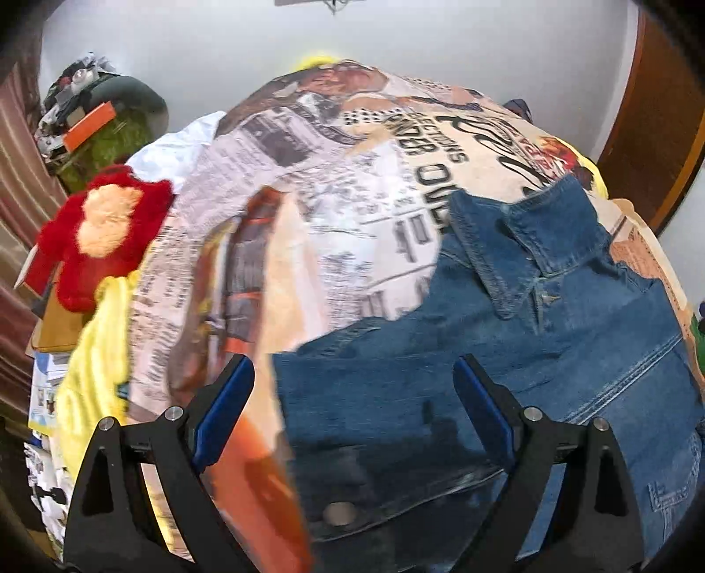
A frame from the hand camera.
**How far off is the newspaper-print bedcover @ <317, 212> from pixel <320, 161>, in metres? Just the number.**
0.121

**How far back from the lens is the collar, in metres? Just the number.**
0.198

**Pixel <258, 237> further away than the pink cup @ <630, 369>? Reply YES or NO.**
not found

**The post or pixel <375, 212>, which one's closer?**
not visible

